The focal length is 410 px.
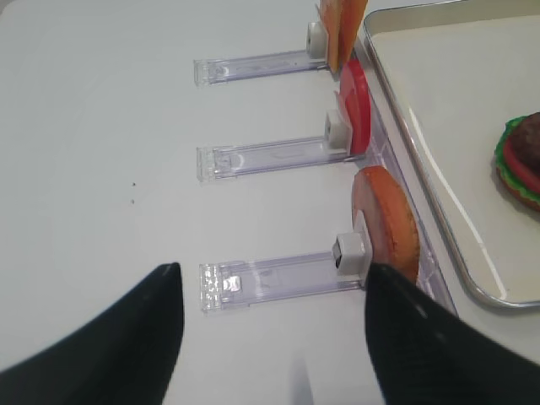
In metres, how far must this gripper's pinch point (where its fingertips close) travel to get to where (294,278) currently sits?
0.21

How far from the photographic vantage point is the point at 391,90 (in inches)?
17.01

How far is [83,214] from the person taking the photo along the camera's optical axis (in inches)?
14.78

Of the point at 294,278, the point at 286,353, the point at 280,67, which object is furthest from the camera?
the point at 280,67

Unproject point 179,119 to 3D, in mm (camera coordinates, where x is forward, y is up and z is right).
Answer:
(440, 69, -97)

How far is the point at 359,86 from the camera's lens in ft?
1.14

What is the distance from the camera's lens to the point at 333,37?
17.37 inches

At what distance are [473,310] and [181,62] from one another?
1.302ft

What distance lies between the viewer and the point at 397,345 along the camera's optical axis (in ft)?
0.31

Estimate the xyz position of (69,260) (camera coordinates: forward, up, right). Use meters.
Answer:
(0.349, -0.064, -0.168)

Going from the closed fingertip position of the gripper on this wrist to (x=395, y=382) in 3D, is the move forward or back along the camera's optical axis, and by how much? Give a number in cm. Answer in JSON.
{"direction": "back", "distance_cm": 2.5}

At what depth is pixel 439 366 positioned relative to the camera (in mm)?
72

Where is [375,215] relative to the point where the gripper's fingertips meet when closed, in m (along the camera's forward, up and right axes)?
(0.143, 0.008, 0.065)

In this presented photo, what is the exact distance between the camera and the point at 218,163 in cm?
40.1

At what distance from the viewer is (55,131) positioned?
44.0cm

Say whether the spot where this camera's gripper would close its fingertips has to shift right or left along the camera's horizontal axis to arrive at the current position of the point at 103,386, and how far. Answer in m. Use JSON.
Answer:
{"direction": "left", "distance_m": 0.028}

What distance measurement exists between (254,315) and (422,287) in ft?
0.42

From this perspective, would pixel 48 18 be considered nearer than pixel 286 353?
No

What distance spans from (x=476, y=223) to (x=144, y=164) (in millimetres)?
306

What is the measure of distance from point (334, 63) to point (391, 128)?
10.3 cm

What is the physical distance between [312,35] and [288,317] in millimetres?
305

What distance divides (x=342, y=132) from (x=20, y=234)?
0.979 feet

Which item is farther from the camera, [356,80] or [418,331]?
[356,80]

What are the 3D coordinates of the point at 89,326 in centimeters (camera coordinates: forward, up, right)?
(8.3, -2.8, -3.6)

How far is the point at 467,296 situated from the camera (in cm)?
31.4

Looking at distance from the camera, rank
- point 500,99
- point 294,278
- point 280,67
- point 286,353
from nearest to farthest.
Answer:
point 286,353, point 294,278, point 500,99, point 280,67

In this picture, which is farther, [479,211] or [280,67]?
[280,67]
